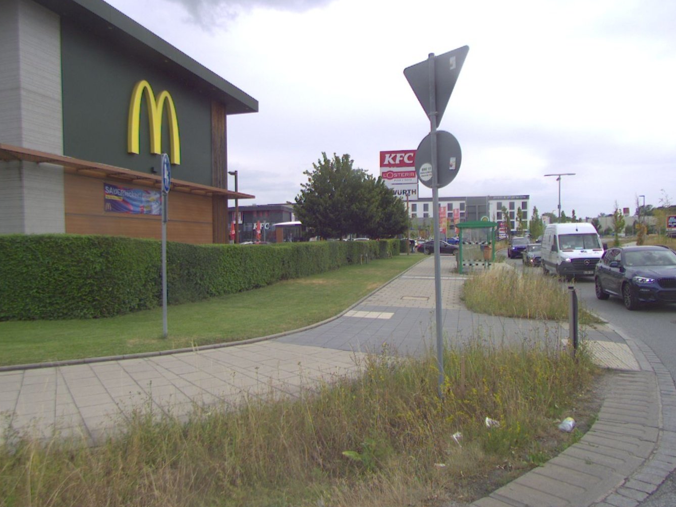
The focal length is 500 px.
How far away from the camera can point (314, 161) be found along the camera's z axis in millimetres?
29673

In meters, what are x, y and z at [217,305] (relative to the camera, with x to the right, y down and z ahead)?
(-2.93, 1.22, 11.99)

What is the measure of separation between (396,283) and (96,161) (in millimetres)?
11160

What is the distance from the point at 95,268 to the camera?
10150mm

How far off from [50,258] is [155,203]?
11.4 metres

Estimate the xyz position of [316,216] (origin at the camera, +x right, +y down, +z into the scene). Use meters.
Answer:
(-1.31, -2.11, 29.38)

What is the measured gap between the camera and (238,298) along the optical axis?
13.4 metres

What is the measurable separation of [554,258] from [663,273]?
11771mm

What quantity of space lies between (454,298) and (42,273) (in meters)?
10.5

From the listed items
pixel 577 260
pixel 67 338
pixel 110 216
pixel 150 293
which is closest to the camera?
pixel 67 338

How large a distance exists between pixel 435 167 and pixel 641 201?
49.8 metres

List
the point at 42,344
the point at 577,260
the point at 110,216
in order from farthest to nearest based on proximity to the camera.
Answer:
the point at 577,260, the point at 110,216, the point at 42,344

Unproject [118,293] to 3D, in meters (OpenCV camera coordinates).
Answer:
(-4.78, 0.85, 10.63)

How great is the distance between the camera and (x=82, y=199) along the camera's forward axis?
16879 mm

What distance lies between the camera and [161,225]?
21.3 m

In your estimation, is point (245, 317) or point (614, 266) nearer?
point (245, 317)

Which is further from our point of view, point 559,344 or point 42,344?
point 559,344

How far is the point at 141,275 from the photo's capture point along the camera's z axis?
1118cm

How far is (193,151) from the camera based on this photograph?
23908 mm

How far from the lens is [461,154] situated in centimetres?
521

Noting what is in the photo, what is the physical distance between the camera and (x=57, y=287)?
32.4 feet

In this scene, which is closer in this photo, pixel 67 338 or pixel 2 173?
pixel 67 338

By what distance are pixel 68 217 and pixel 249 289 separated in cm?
665
